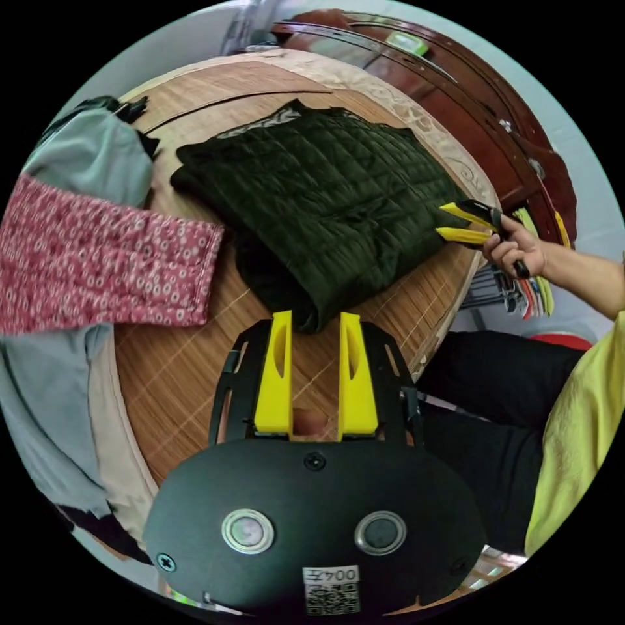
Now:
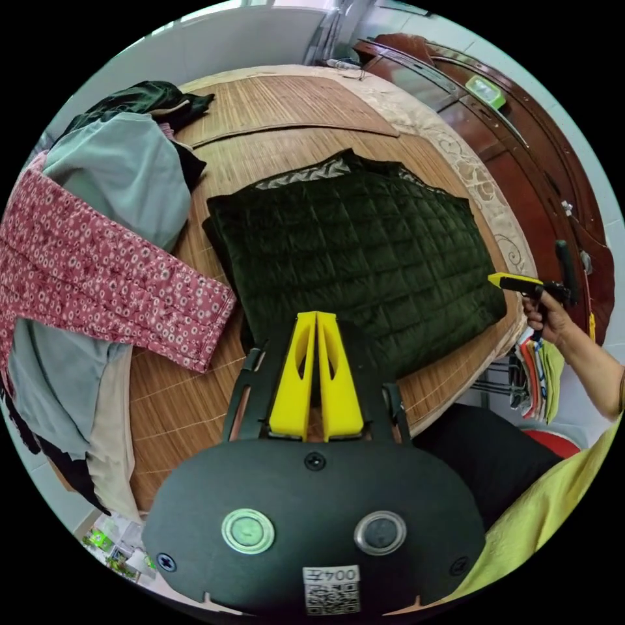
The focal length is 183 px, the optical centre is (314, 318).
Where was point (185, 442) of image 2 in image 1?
[206, 429]
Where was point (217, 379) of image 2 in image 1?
[222, 328]
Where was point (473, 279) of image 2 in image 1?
[437, 188]
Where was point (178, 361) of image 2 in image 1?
[170, 318]
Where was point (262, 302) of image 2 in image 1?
[256, 212]
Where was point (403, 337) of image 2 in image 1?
[396, 227]
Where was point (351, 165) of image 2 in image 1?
[300, 110]
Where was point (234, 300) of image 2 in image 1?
[221, 231]
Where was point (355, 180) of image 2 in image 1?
[307, 120]
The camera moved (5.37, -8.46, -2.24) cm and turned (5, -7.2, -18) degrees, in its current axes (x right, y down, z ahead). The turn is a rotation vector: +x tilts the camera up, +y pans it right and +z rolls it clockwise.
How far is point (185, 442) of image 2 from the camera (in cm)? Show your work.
Match in image 1: (206, 429)
Lens distortion: too large to triangulate
Depth by eye ≈ 19.6 cm
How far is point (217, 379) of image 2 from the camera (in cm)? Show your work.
Match in image 1: (222, 328)
Lens distortion: too large to triangulate
Depth by eye ≈ 22.2 cm
